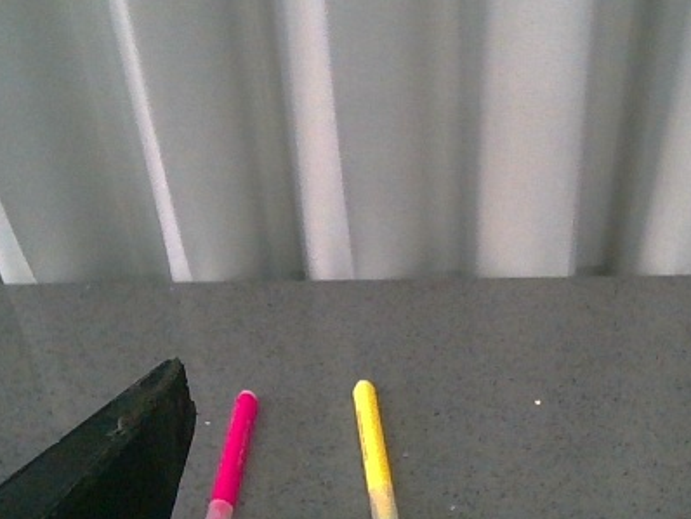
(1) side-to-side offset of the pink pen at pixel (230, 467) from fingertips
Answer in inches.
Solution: Looks like 5 in to the left.
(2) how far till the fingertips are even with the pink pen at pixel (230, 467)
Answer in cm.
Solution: About 23 cm along the axis.
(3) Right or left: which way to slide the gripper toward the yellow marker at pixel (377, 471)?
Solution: Confirmed: left.
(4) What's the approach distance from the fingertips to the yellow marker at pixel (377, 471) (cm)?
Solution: Close to 23 cm.
